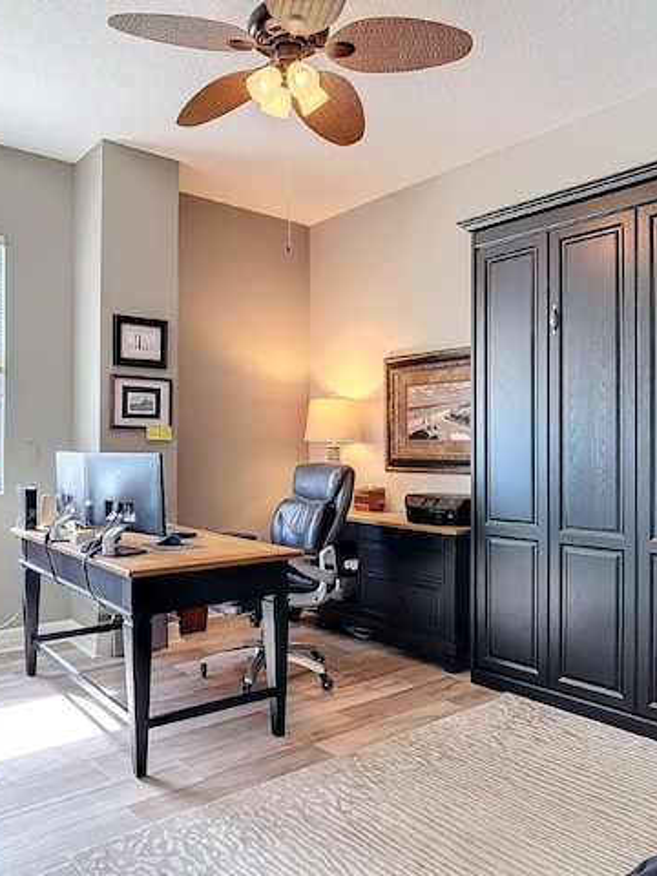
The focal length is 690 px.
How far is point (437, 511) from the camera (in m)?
3.795
